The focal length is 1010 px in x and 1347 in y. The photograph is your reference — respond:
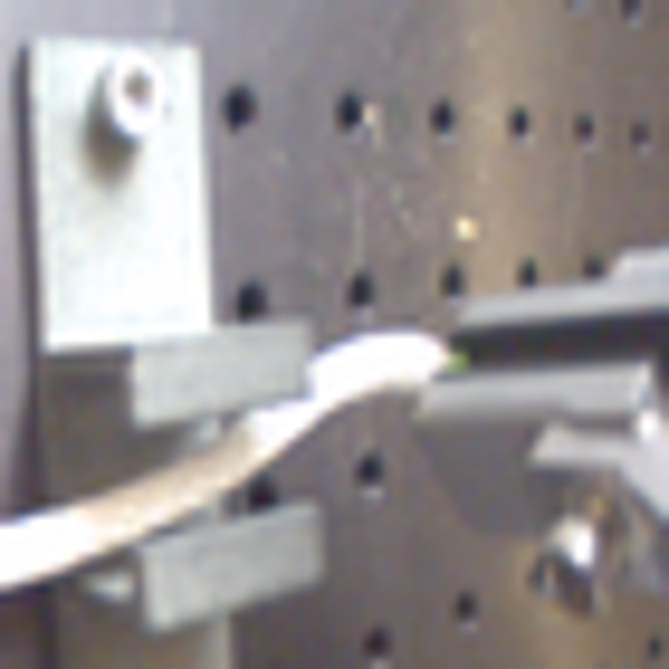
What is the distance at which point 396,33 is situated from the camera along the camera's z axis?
0.635ft

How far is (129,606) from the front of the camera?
0.13 meters

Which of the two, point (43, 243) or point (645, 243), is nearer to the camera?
point (43, 243)

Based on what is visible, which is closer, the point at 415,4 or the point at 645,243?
the point at 415,4

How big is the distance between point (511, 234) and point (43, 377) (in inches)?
4.42

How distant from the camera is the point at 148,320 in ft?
0.50

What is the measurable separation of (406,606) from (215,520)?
0.05 meters

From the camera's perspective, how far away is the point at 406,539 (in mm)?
193

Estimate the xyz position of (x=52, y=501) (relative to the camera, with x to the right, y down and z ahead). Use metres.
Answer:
(-0.040, 0.018, 0.139)

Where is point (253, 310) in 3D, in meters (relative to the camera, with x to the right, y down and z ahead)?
(-0.014, -0.003, 0.177)

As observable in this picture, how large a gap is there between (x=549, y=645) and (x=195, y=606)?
4.77 inches

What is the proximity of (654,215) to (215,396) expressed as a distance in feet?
0.54

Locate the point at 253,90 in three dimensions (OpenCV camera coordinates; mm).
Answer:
(-14, -32, 171)

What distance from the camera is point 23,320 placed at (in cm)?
14.2

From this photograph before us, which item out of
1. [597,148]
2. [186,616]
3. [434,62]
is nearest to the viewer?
[186,616]

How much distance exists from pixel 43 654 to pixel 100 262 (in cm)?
4.5

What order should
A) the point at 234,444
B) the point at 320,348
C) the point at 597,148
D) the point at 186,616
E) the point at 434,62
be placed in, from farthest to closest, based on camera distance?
the point at 597,148
the point at 434,62
the point at 320,348
the point at 234,444
the point at 186,616

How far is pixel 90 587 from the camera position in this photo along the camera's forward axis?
0.13m

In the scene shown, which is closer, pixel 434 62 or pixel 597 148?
pixel 434 62

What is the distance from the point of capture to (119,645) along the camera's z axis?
147mm

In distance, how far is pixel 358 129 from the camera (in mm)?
189

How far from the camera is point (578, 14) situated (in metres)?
0.24

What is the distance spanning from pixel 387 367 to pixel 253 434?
0.076 feet
